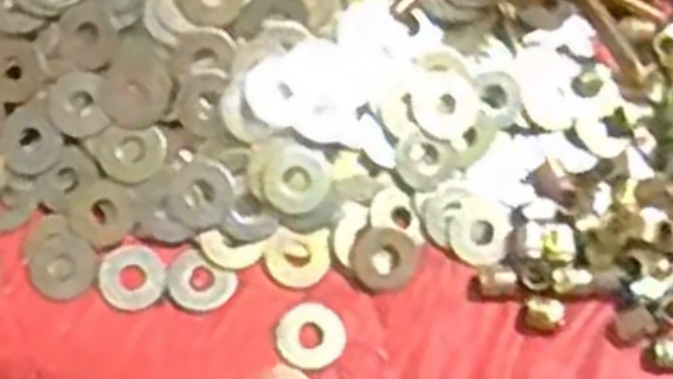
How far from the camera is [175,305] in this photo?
37.5 centimetres

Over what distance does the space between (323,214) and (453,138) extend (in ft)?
0.163

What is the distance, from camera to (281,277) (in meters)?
0.379

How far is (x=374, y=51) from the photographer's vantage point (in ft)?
1.265

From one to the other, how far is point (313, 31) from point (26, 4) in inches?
3.77

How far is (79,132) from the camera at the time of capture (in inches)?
15.17

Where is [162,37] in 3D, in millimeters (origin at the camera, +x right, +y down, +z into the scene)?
(-56, -49, 379)

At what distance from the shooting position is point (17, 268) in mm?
379

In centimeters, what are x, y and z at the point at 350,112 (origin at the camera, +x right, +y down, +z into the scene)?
(0.5, -2.5, 38.1)

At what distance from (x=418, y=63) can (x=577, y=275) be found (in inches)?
3.42

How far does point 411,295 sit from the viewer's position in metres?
0.377

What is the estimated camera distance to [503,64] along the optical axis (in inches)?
15.48

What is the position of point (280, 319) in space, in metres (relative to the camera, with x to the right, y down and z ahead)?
(-0.018, 0.042, 0.376)

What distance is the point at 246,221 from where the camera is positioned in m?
0.379

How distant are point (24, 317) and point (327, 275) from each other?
0.322 ft

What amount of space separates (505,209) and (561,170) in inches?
0.90

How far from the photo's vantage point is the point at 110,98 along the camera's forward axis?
1.259 feet

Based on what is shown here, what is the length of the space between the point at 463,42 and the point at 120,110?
0.379 ft
